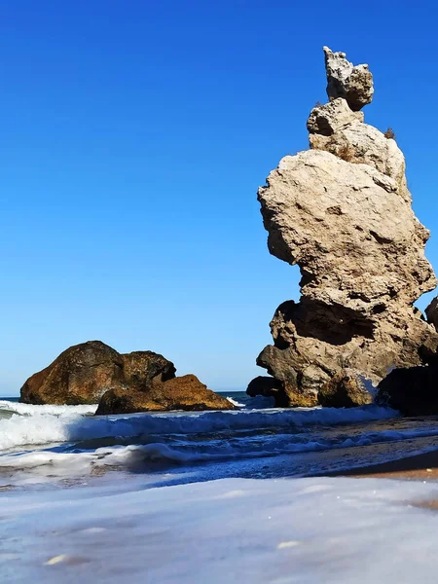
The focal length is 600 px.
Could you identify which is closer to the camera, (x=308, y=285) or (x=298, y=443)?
(x=298, y=443)

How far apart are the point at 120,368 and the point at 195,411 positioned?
18.1ft

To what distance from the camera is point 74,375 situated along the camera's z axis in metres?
23.5

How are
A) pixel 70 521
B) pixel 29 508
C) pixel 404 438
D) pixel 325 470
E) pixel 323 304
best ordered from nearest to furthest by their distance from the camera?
pixel 70 521 → pixel 29 508 → pixel 325 470 → pixel 404 438 → pixel 323 304

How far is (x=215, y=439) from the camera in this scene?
335 inches

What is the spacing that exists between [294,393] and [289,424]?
36.2 ft

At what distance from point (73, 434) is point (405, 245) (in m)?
19.6

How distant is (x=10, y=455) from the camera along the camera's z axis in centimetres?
742

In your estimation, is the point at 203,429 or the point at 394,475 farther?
the point at 203,429

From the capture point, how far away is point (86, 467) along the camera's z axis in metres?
5.74

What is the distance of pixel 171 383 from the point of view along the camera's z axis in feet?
70.0

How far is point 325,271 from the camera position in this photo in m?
24.9

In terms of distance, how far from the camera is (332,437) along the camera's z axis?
847 cm

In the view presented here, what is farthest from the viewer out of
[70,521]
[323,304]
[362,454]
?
[323,304]

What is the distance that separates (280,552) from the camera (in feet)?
6.62

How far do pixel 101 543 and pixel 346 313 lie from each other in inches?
919

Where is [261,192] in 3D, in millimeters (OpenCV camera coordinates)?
(1794, -4227, 25609)

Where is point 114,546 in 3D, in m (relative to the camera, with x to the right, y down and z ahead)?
(-0.39, 0.95, 2.26)

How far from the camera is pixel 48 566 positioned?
2.05 m

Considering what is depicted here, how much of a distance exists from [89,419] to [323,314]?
1587 centimetres

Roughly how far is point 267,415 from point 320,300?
430 inches

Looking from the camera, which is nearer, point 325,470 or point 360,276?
point 325,470

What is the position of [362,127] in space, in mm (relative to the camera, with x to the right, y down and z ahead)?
(6633, -7622, 27922)
